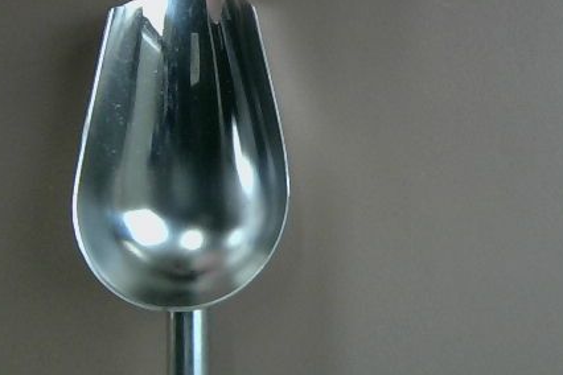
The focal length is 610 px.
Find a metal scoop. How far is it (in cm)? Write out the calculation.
Pixel: (179, 197)
Edges: (76, 183), (284, 218)
Size in the image = √((284 - 76)² + (218 - 183)²) = 211 px
Actual size ≈ 9.4 cm
Depth = focal length × actual size / size in the image = 610 × 9.4 / 211 = 27.2 cm
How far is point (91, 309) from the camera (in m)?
0.314
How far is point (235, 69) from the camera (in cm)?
28.4
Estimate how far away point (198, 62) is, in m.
0.284
